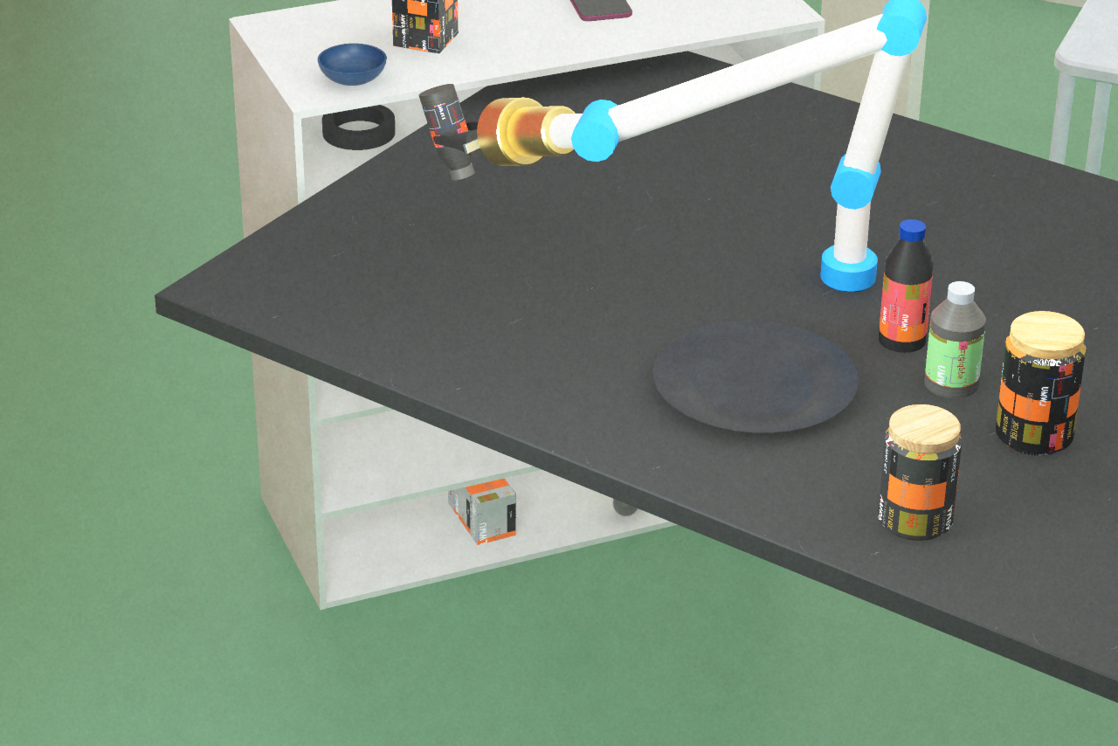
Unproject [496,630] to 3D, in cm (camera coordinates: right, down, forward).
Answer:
(-9.4, 38.9, 394.0)

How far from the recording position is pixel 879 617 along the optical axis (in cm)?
397.3

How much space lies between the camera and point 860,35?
301.8 cm

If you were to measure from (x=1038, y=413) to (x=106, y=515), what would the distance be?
181.1 centimetres

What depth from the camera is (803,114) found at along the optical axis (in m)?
3.609

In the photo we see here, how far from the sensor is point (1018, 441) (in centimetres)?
291.2

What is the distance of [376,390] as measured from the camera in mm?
3042

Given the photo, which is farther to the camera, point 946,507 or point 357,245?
point 357,245

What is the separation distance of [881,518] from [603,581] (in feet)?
4.221

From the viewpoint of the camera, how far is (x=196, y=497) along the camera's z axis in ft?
13.848

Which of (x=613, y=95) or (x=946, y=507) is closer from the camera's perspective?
(x=946, y=507)

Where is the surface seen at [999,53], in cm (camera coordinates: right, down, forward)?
(94.7, -68.6, 560.3)

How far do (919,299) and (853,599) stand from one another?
3.423ft

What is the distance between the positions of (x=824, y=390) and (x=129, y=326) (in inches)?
77.31

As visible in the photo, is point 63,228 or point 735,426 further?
point 63,228

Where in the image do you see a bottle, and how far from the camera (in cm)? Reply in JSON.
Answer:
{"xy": [907, 291], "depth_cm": 305.2}

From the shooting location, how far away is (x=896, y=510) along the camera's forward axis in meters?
2.769

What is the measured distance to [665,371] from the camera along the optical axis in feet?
9.954
